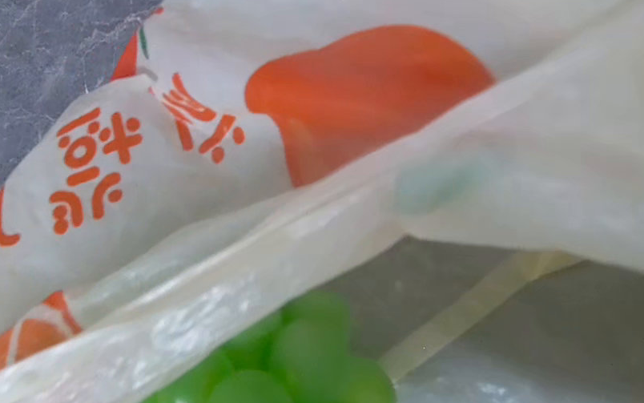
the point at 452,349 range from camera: 17.2 cm
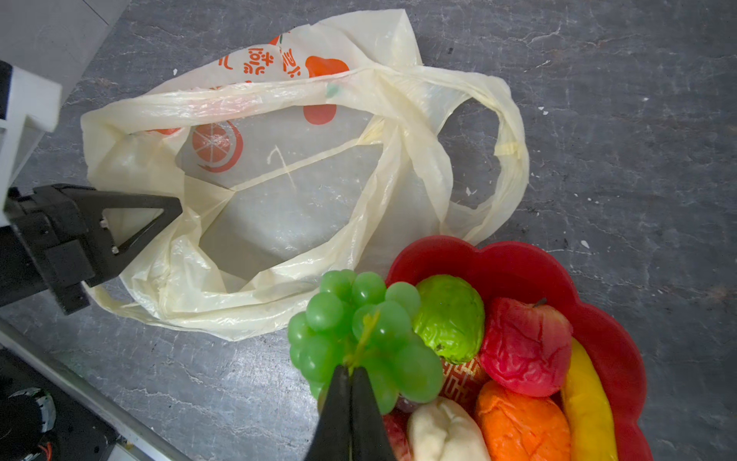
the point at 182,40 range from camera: 38.8 cm
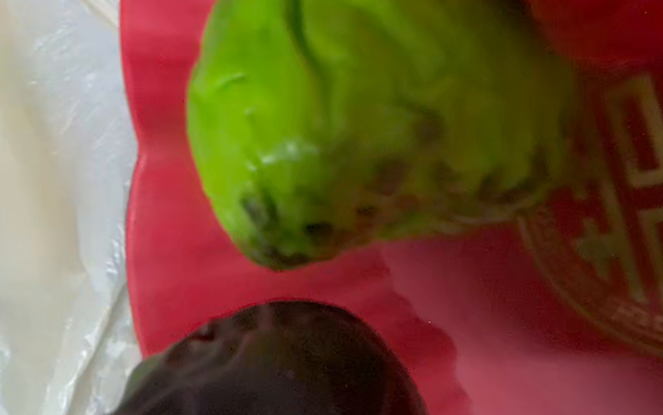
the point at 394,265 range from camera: 15.2 cm
